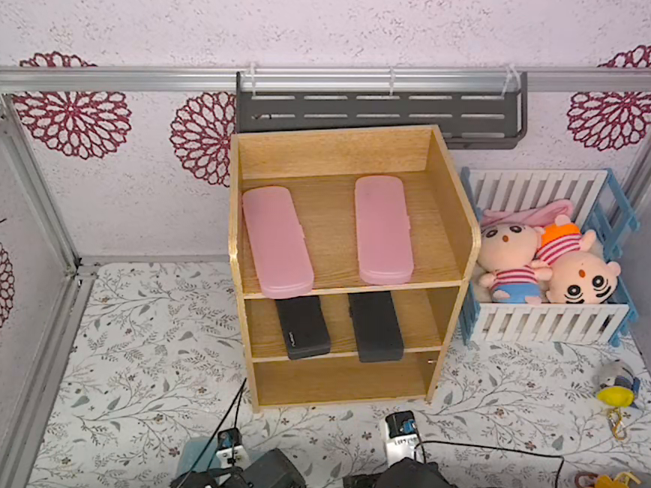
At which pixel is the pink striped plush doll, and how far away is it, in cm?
(509, 243), 105.0 cm
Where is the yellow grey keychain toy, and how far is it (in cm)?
(619, 393), 97.8 cm
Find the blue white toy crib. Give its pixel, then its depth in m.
(598, 201), 1.157 m
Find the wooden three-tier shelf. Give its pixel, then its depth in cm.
(348, 248), 80.2 cm
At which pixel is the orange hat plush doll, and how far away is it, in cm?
(565, 260), 106.1 cm
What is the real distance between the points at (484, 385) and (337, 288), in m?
0.43
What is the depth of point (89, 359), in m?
1.08
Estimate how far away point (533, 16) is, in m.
0.90
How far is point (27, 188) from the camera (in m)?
1.10
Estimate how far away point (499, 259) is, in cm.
105.9
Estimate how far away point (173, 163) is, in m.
1.10
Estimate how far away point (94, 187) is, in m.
1.13
